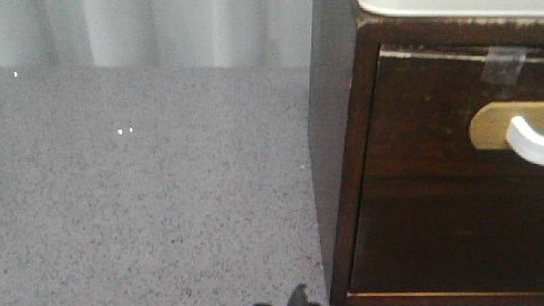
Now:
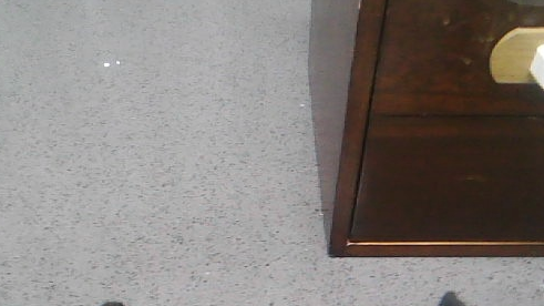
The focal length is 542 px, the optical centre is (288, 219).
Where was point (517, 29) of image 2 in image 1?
[491, 103]
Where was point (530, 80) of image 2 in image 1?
[506, 147]
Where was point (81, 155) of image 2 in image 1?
[96, 215]
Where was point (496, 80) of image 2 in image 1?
[476, 147]
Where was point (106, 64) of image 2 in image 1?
[120, 131]
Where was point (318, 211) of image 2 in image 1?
[319, 264]
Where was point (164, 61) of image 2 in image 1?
[174, 128]
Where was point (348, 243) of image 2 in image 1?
[348, 294]
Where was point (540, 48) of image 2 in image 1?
[513, 119]
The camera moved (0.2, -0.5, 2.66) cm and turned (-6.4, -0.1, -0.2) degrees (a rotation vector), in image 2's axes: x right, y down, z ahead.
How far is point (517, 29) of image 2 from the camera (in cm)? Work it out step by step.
Same point in image 1: (491, 103)
Lens distortion: small
Without the rotation = (491, 103) rotated by (6.4, 0.1, 0.2) degrees = (499, 39)
Disparity in x = 499 - 517 = -18 px
Pixels from centre = 499 - 288 = 211 px
Depth = (focal length · move right - pixels from centre · move ahead) / disparity = (542 · 0.2 - 211 · 2.66) / (-18) = (108.4 - 561.26) / (-18) = -452.86 / (-18) = 25.2 cm
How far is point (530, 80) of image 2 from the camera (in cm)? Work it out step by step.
Same point in image 1: (506, 147)
Lens distortion: small
Without the rotation = (506, 147) rotated by (6.4, 0.1, 0.2) degrees = (512, 85)
Disparity in x = 512 - 530 = -18 px
Pixels from centre = 512 - 288 = 224 px
Depth = (focal length · move right - pixels from centre · move ahead) / disparity = (542 · 0.2 - 224 · 2.66) / (-18) = (108.4 - 595.84) / (-18) = -487.44 / (-18) = 27.1 cm
